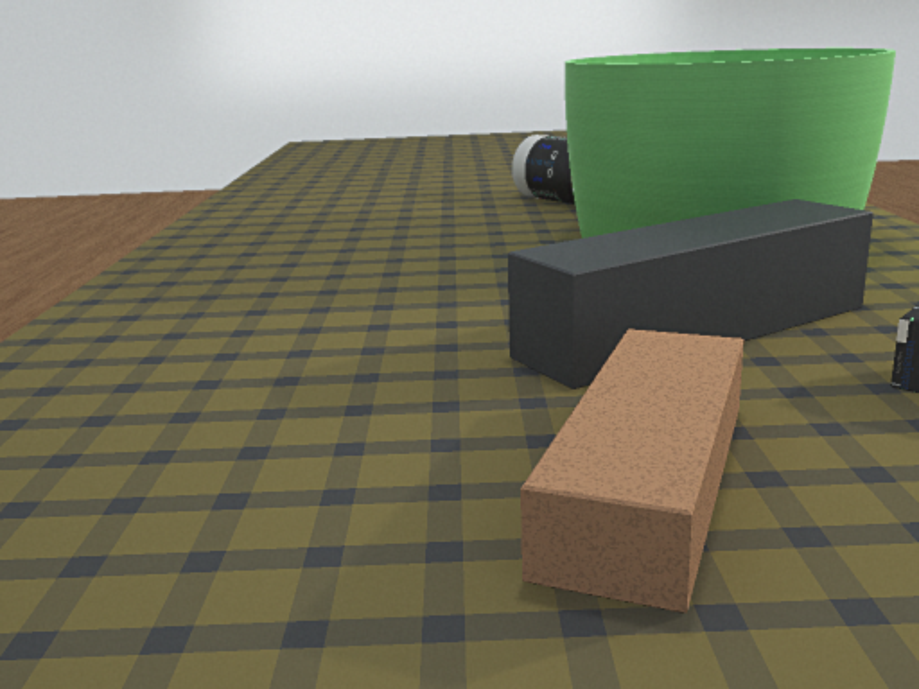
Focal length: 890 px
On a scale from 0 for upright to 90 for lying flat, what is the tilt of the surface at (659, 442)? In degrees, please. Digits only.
90
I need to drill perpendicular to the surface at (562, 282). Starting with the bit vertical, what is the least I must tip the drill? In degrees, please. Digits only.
89
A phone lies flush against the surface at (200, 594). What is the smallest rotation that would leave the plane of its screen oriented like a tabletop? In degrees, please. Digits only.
0
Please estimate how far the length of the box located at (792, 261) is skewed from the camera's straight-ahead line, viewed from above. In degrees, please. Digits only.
60
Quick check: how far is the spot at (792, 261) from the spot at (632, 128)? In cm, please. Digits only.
11.8
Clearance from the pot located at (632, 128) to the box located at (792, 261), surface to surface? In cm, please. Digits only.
0.8
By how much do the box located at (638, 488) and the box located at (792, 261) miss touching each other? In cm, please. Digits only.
1.8
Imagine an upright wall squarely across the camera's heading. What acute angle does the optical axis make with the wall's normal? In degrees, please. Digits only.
20
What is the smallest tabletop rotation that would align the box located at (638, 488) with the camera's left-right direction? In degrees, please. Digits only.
68
